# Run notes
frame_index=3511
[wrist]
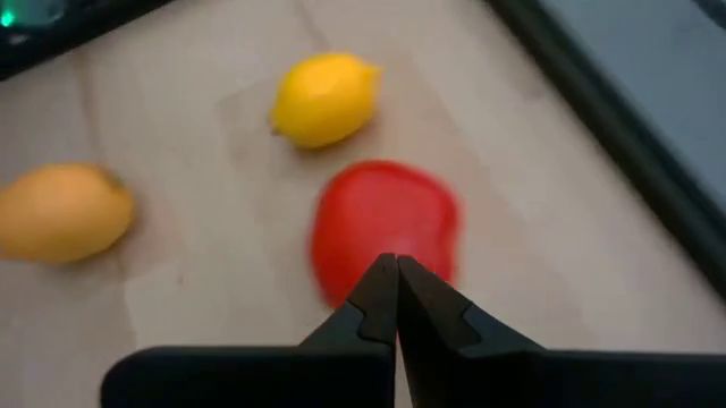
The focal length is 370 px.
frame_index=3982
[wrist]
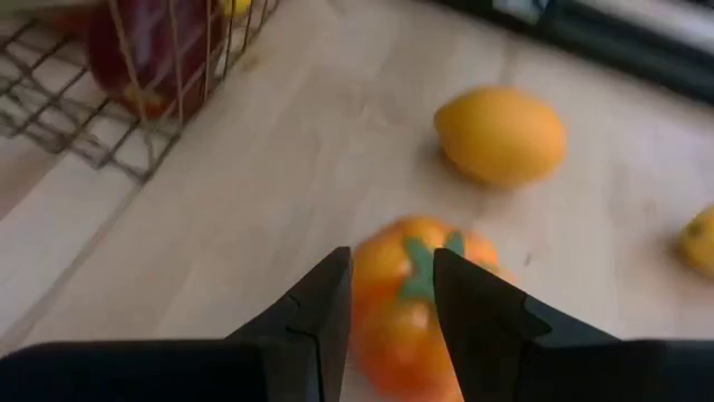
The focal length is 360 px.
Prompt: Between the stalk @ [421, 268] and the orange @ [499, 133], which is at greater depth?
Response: the orange

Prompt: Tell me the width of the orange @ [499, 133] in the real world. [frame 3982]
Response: 75 millimetres

